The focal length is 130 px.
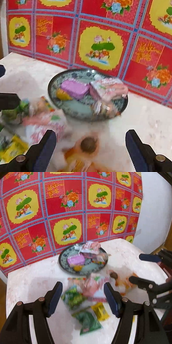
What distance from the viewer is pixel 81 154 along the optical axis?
17.2cm

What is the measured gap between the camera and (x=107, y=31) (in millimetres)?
296

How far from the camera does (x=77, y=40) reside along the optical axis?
338 millimetres

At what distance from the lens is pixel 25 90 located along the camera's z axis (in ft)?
0.924

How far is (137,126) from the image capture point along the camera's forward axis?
0.240 meters

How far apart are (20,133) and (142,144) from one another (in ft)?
0.630

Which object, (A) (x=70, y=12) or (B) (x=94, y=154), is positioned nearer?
(B) (x=94, y=154)

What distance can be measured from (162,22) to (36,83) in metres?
0.321

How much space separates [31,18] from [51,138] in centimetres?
38.6

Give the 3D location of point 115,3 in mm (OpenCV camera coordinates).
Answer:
(64, -187, 250)

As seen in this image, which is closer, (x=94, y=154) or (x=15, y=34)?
(x=94, y=154)

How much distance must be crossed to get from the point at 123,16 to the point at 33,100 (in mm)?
258

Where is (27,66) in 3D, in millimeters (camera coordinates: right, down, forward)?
(-172, -58, 360)

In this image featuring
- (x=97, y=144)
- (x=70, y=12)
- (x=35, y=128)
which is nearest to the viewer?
(x=35, y=128)

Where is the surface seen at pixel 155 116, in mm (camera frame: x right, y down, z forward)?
(160, 68, 270)

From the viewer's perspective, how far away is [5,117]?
0.596ft

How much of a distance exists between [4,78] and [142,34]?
1.175 ft

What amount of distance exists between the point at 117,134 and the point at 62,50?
27.5 centimetres

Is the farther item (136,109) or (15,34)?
(15,34)

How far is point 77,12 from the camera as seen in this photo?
295mm

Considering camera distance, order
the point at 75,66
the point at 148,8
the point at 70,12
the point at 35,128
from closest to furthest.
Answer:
the point at 35,128 → the point at 148,8 → the point at 70,12 → the point at 75,66

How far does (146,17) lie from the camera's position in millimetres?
240

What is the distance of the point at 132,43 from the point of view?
0.286 metres
